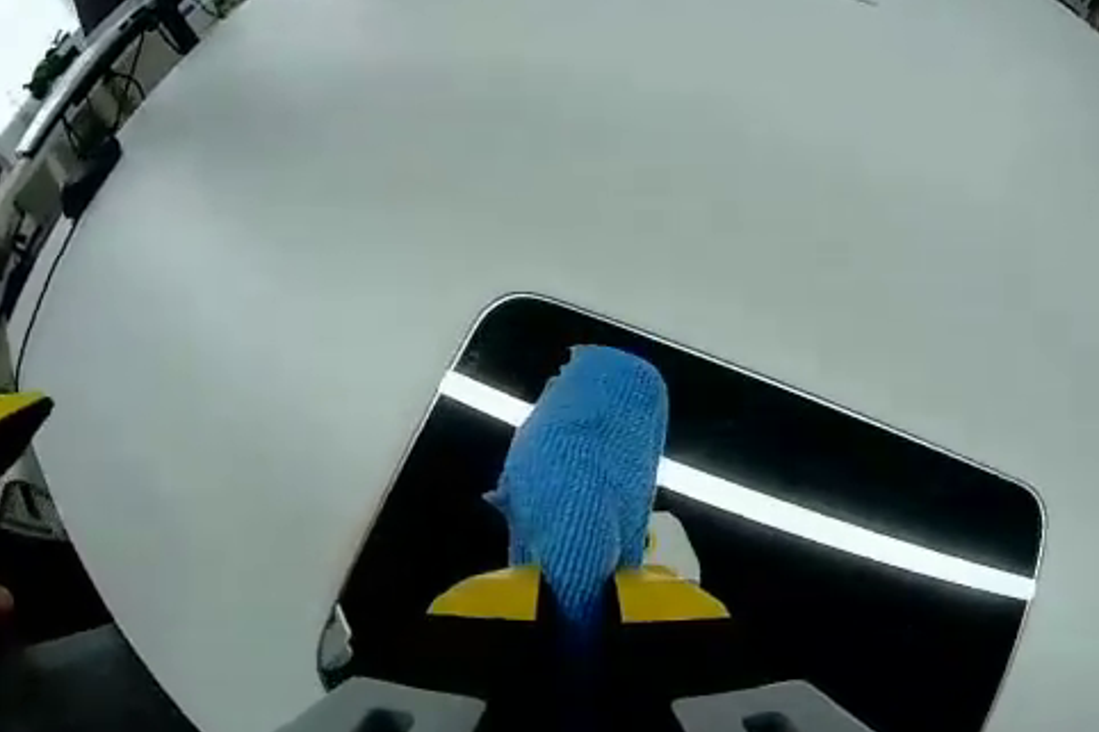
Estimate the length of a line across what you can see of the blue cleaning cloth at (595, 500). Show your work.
Actual span ≈ 3.6 cm
Opposite edges: (505, 462), (646, 522)
Span in the image = √((646 - 505)² + (522 - 462)²) = 153 px
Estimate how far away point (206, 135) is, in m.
0.270
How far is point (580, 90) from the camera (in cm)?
20.6
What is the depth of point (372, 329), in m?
0.170
